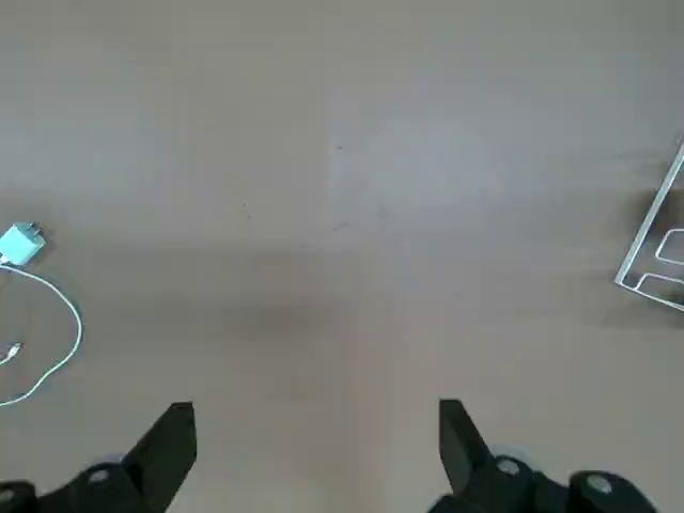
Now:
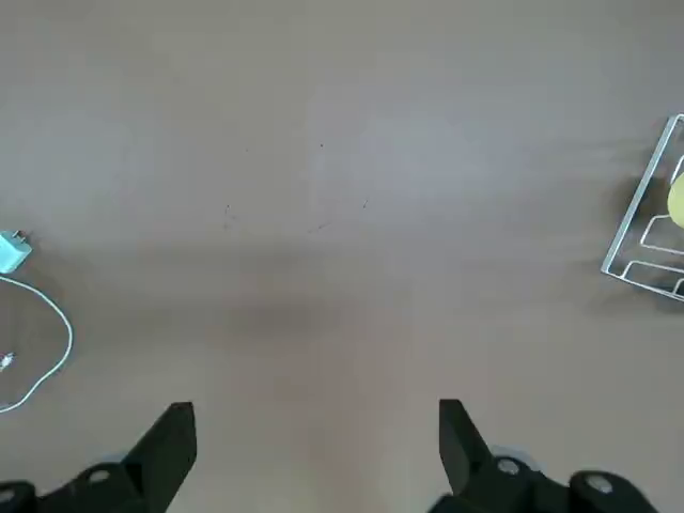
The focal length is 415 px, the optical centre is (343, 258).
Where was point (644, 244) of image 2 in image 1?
[660, 257]
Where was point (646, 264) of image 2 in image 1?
[660, 277]
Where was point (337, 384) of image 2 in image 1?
[345, 387]
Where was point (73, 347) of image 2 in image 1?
[82, 342]
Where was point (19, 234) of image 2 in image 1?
[34, 226]
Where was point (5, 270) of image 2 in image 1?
[18, 262]
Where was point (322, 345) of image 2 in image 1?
[332, 348]
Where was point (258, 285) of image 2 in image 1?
[270, 286]
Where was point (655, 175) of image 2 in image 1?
[672, 189]
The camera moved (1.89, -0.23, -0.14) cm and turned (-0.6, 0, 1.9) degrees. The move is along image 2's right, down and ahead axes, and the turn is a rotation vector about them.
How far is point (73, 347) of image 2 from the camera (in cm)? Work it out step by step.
Match in image 1: (82, 342)
Lens distortion: small
Corrected for the turn = (82, 342) rotated by (0.6, 0, -1.9) degrees = (85, 346)
Shift in x = 85 - 73 = 12 px
Pixels from centre = 85 - 343 = -258 px
Depth = (focal length · move right - pixels from centre · move ahead) / shift = (415 · 1.89 - (-258) · (-0.14)) / 12 = (784.35 - 36.12) / 12 = 748.23 / 12 = 62.4 cm
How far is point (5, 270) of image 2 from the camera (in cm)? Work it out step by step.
Match in image 1: (18, 262)
Lens distortion: small
Corrected for the turn = (18, 262) rotated by (0.6, 0, -1.9) degrees = (18, 268)
Shift in x = 18 - 5 = 13 px
Pixels from centre = 18 - 343 = -325 px
Depth = (focal length · move right - pixels from centre · move ahead) / shift = (415 · 1.89 - (-325) · (-0.14)) / 13 = (784.35 - 45.5) / 13 = 738.85 / 13 = 56.8 cm
